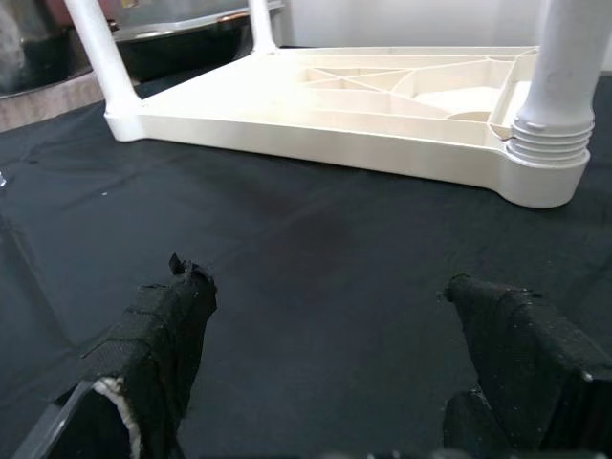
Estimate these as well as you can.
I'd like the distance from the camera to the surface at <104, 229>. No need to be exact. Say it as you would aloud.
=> three hundred eleven millimetres
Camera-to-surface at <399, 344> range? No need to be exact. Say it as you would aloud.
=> one hundred eighty-eight millimetres
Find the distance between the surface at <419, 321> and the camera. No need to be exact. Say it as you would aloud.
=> one hundred ninety-eight millimetres
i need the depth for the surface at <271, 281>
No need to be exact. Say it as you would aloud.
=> two hundred thirty-six millimetres
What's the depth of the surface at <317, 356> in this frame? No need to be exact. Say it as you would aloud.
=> one hundred eighty-eight millimetres
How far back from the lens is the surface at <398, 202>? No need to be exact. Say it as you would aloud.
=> two hundred ninety-two millimetres
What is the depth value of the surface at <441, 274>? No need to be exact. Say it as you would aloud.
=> two hundred twenty-three millimetres
